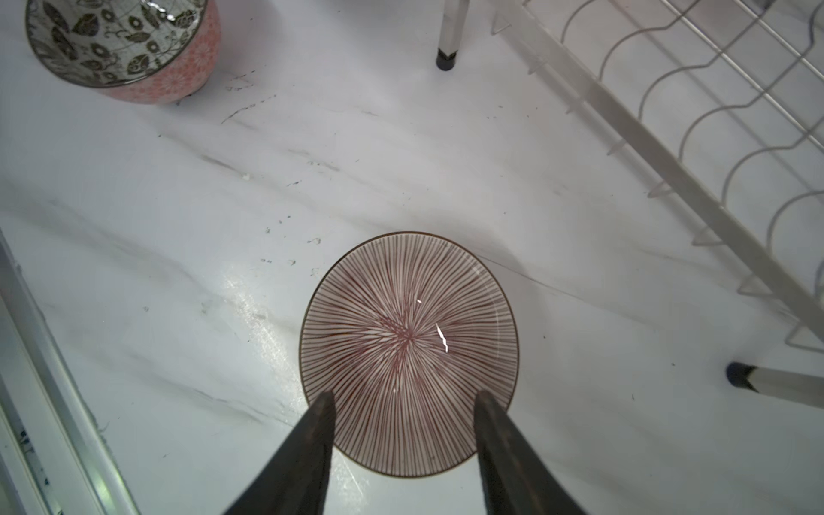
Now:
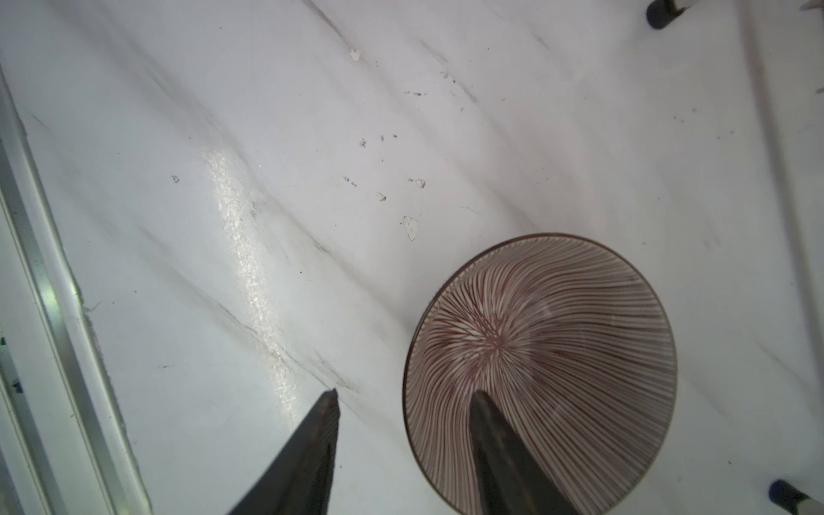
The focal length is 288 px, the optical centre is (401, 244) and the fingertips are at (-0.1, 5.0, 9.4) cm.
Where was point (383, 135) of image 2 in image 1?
[281, 219]
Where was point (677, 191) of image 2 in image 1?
[512, 165]
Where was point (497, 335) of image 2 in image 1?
[405, 329]
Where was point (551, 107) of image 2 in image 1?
[393, 150]
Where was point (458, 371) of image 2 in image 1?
[381, 369]
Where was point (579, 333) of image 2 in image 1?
[459, 301]
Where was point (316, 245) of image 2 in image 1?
[254, 316]
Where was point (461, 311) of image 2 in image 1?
[366, 321]
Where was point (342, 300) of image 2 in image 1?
[284, 350]
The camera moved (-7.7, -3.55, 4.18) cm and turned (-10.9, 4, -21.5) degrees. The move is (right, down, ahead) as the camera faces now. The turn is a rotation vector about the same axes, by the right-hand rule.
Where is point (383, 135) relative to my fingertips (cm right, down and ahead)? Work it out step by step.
Match in image 1: (281, 219)
Lens distortion: small
Corrected for the turn = (281, 219) rotated by (10.9, -4, 21.5) degrees = (280, 111)
Parallax in x = 280 - 383 = -103 px
Pixels from centre = 280 - 401 = -121 px
Depth = (focal length * move right - pixels from centre * move ahead) / parallax = (288 * (-7.7) - (-121) * 4.18) / (-103) = (-2217.6 - (-505.78)) / (-103) = -1711.82 / (-103) = 16.6 cm
Right of the camera: about -1.0 cm
Down from the camera: about -5.9 cm
From the fingertips = (right, down, depth) - fingertips = (-1.0, -5.9, 16.6) - (-0.1, 5.0, 9.4) = (-0.9, -10.9, 7.2) cm
Is that point where the fingertips would close? no
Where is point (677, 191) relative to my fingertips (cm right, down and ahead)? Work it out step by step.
Match in image 1: (512, 165)
Lens distortion: small
Corrected for the turn = (512, 165) rotated by (10.9, -4, 21.5) degrees = (527, 152)
Parallax in x = 527 - 677 = -150 px
Pixels from centre = 527 - 401 = 126 px
Depth = (focal length * move right - pixels from centre * move ahead) / parallax = (288 * (-7.7) - 126 * 4.18) / (-150) = (-2217.6 - 526.68) / (-150) = -2744.28 / (-150) = 18.3 cm
Right of the camera: about 17.6 cm
Down from the camera: about -3.1 cm
From the fingertips = (right, down, depth) - fingertips = (17.6, -3.1, 18.3) - (-0.1, 5.0, 9.4) = (17.7, -8.1, 8.9) cm
Is that point where the fingertips would close? no
